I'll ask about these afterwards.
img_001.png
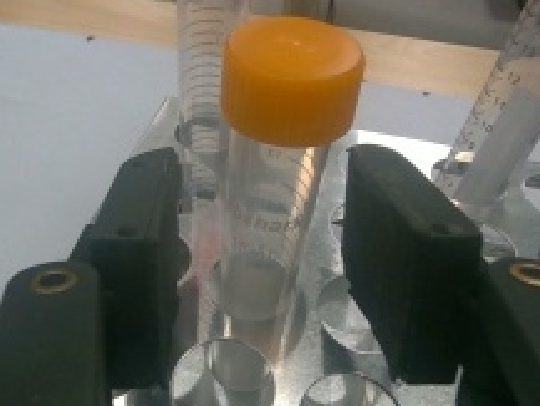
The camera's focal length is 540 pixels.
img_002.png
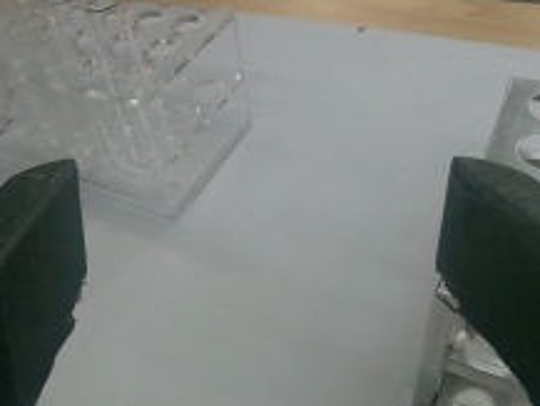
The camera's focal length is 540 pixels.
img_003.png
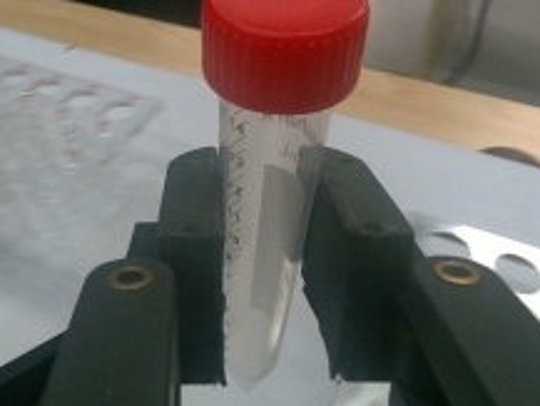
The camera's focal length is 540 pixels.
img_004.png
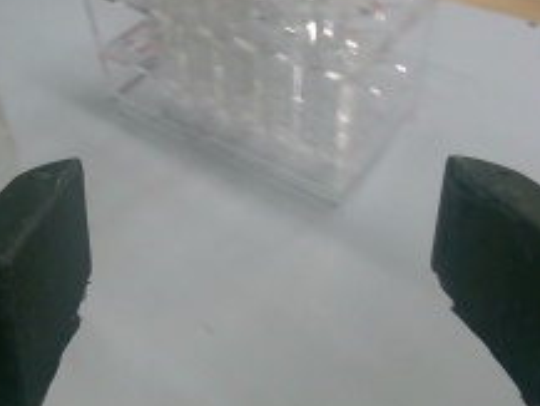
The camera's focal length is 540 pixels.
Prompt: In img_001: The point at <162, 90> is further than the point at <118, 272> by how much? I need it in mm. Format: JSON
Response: {"estimate_mm": 219}

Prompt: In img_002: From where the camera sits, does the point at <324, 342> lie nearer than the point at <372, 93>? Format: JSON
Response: {"estimate": true}

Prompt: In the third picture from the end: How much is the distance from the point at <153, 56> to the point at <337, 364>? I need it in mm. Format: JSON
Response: {"estimate_mm": 157}

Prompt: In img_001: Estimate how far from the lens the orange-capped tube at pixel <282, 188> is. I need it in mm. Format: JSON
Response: {"estimate_mm": 87}

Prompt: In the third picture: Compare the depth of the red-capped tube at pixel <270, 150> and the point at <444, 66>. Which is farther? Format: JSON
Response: {"estimate": "point at <444, 66>"}

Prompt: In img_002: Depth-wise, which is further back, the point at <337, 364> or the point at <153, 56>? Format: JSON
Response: {"estimate": "point at <153, 56>"}

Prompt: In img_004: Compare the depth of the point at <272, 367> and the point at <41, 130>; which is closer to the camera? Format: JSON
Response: {"estimate": "point at <272, 367>"}

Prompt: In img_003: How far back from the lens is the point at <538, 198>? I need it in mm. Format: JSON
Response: {"estimate_mm": 329}

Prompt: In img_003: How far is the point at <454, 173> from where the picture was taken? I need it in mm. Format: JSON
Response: {"estimate_mm": 343}

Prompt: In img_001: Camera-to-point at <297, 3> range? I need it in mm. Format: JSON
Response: {"estimate_mm": 1536}

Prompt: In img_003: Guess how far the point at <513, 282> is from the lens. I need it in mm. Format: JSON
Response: {"estimate_mm": 192}

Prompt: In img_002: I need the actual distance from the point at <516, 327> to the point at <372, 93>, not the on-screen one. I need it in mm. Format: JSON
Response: {"estimate_mm": 256}

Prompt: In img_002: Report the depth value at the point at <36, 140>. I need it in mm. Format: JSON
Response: {"estimate_mm": 305}

